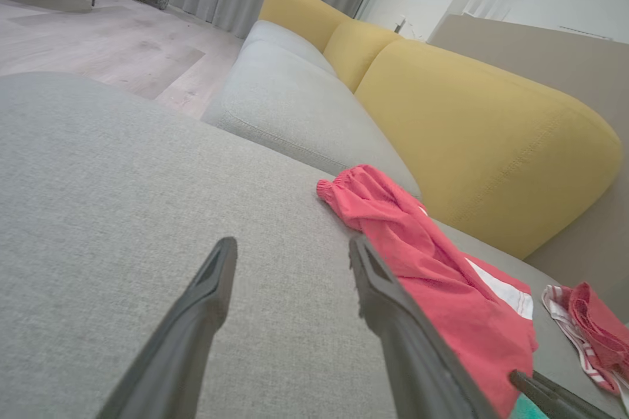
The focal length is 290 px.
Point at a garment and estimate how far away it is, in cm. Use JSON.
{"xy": [480, 318], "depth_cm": 23.7}
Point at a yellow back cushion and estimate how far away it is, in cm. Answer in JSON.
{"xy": [509, 150], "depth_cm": 60.9}
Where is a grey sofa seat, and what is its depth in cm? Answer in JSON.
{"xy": [83, 188], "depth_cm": 21.5}
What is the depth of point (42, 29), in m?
1.230
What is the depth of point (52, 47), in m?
1.136
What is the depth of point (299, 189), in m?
0.356
